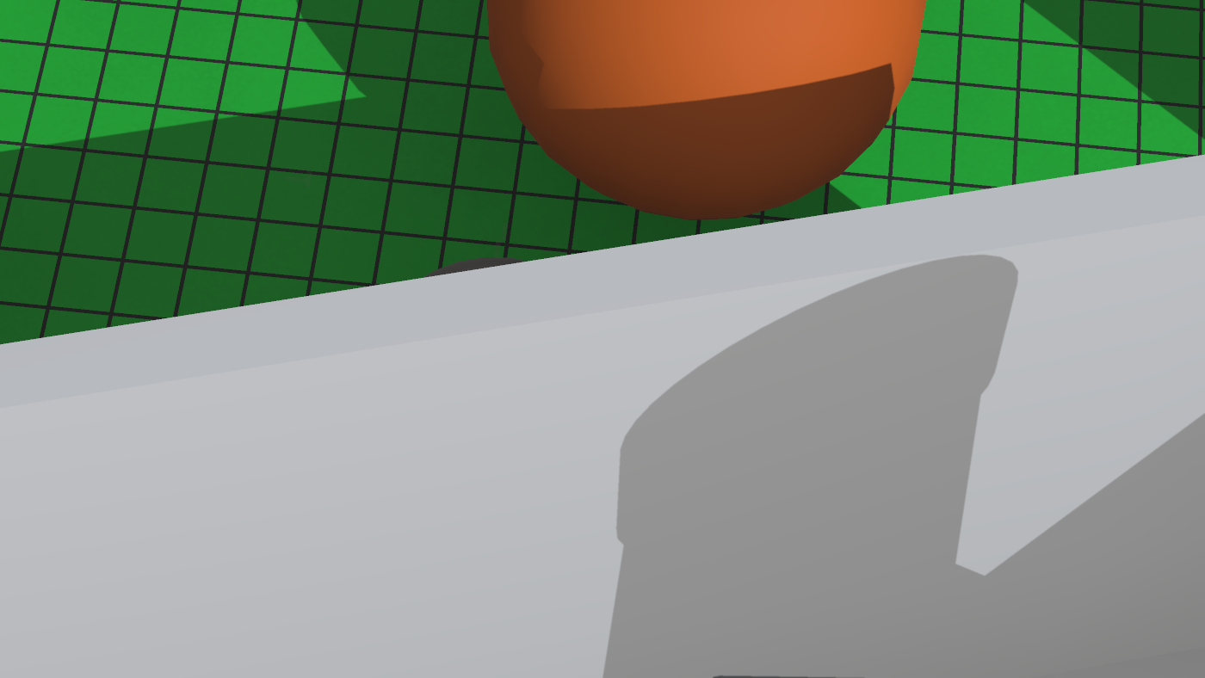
<question>What distance separates point 498,140 from the camera (mm)? Answer in JSON.</question>
<answer>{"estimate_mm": 483}</answer>
<question>Work out how far point 144,592 is from point 869,522. Report lengths in mm. Answer in JSON.</question>
<answer>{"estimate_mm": 89}</answer>
<question>Could you estimate how far point 5,391 is from the camera (mm)? Answer in JSON.</question>
<answer>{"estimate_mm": 321}</answer>
<question>What's the depth of point 781,371 in this frame (mm)? Answer in JSON.</question>
<answer>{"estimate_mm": 346}</answer>
<question>Report the depth value at point 869,522. Report lengths in mm. Answer in JSON.</question>
<answer>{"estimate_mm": 383}</answer>
<question>Say the depth of point 801,615. Report lengths in mm. Answer in JSON.</question>
<answer>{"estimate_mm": 402}</answer>
